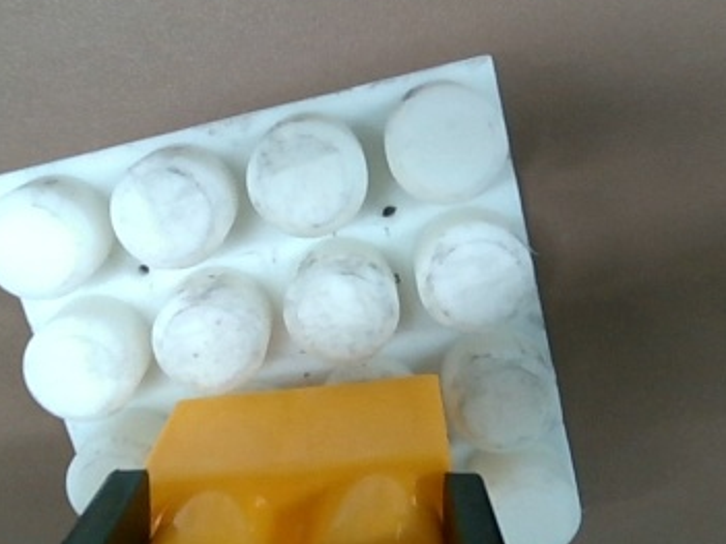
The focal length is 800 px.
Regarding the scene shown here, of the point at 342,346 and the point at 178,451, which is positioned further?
the point at 342,346

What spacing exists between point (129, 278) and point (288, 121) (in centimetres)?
5.7

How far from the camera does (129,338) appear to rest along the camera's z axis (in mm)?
190

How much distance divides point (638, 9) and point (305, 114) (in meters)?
0.08

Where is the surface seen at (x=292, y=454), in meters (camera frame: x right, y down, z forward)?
(-0.014, 0.034, 0.155)

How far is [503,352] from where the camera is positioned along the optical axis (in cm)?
18.9

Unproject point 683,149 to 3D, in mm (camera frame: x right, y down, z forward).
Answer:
(78, -30, 195)

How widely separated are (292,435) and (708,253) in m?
0.12

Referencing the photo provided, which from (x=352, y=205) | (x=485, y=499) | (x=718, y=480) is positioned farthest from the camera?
(x=718, y=480)

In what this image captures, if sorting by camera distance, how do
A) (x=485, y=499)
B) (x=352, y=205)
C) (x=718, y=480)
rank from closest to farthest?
(x=485, y=499) < (x=352, y=205) < (x=718, y=480)

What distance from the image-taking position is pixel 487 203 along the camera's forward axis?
0.19m

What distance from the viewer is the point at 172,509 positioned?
14.9cm

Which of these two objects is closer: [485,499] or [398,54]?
[485,499]

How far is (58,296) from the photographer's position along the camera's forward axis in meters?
0.19

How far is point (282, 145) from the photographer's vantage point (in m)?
0.17

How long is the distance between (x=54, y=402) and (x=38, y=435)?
0.04 meters

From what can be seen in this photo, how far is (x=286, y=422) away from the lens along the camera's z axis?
168mm

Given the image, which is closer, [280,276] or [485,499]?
[485,499]

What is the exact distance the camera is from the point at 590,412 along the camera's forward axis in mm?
216

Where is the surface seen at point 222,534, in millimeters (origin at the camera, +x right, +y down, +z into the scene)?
(-24, 45, 140)

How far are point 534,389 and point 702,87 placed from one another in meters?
0.08

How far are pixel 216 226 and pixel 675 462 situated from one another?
0.14 metres

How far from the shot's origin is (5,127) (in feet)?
0.63
